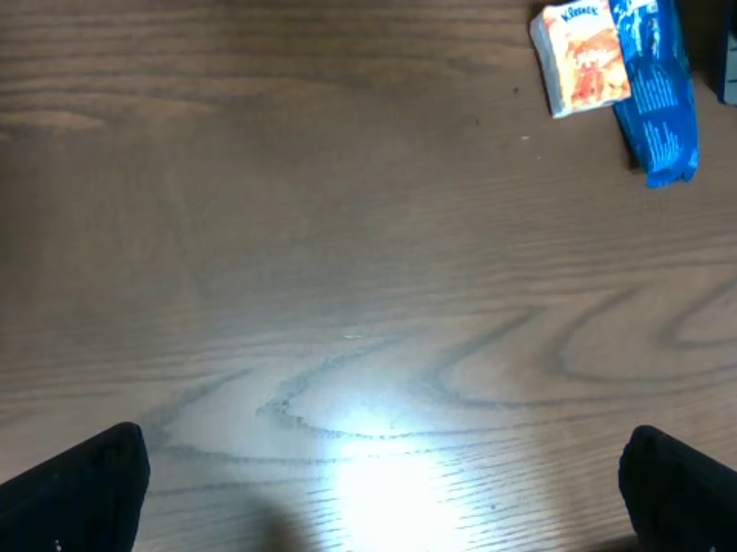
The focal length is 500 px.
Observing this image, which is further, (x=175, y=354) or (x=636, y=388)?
(x=636, y=388)

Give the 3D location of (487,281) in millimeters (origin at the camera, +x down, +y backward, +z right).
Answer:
(4, -373, 90)

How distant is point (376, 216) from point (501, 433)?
19.0cm

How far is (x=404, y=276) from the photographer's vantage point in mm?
365

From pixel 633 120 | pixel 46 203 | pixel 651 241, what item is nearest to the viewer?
pixel 46 203

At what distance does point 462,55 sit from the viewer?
1.198ft

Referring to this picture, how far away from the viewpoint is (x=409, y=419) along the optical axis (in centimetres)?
36.9

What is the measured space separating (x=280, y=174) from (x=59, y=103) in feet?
0.491

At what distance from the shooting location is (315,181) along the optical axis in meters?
0.354

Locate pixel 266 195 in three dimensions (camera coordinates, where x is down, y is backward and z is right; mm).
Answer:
(-56, -350, -71)

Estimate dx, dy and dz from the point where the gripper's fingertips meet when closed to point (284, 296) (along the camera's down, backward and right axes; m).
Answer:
(-0.019, -0.259, -0.060)

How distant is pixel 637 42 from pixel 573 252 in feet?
0.525

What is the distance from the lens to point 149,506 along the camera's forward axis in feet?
1.137

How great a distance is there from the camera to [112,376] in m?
0.341

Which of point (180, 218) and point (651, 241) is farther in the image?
point (651, 241)

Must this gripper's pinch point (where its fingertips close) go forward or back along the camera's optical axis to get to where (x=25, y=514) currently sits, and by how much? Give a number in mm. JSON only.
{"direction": "back", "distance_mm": 29}

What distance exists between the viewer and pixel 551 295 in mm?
381

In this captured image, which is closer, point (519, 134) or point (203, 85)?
point (203, 85)

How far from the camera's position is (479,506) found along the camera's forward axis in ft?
1.244

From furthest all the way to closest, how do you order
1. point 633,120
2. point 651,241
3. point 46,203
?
point 651,241, point 633,120, point 46,203

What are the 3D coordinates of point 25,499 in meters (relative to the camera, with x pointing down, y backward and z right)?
(0.030, -0.066, -0.046)

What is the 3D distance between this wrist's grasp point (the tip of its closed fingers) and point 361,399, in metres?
0.275

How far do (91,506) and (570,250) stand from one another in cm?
36.7

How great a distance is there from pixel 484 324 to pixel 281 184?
180mm

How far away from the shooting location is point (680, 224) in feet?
1.292

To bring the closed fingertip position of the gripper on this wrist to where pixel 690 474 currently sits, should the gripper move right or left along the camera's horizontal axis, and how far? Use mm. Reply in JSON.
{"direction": "right", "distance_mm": 47}

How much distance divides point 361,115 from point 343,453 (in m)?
0.244
